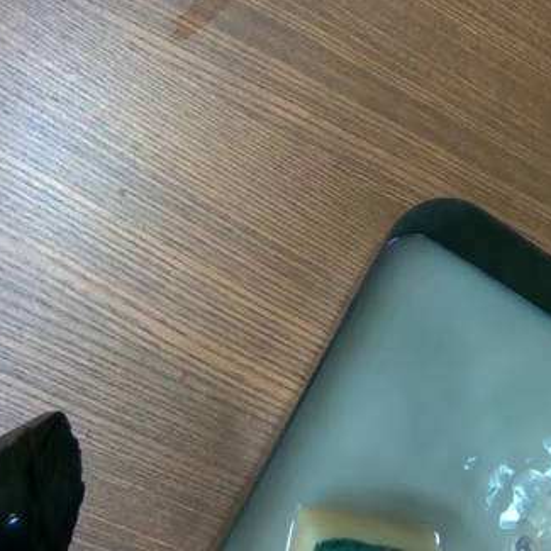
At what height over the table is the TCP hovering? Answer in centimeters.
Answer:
Approx. 12.7 centimetres
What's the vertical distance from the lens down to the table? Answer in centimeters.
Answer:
Approx. 22.3 centimetres
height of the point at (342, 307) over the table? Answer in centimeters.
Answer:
Approx. 0.0 centimetres
